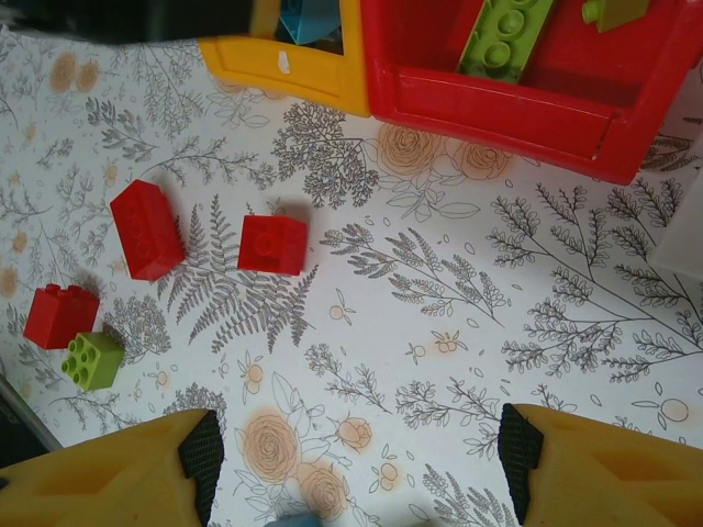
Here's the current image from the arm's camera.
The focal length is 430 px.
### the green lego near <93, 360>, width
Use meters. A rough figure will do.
approx. 0.04 m

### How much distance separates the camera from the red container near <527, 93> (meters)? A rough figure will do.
approx. 0.17 m

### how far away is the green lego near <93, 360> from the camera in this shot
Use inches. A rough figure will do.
approx. 12 in

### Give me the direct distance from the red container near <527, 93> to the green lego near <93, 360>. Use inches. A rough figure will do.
approx. 13 in

